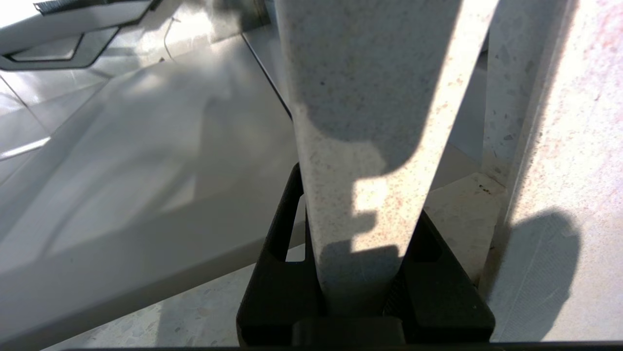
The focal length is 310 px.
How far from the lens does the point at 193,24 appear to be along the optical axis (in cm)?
58.9

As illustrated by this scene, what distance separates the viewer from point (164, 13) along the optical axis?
0.577 m

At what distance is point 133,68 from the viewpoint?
62.4cm

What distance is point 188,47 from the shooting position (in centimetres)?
60.9

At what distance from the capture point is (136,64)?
61.5 cm

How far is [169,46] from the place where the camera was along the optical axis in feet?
1.972

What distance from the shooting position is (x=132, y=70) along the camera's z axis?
0.628m

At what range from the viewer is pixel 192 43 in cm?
60.6

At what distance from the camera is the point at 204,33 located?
60.2 cm
